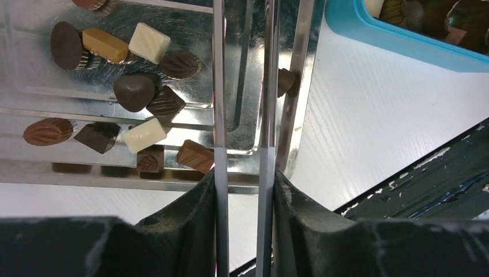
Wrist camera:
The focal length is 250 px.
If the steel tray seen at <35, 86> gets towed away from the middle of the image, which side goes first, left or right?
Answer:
Left.
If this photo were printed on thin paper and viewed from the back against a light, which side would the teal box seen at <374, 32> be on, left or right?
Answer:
Left.
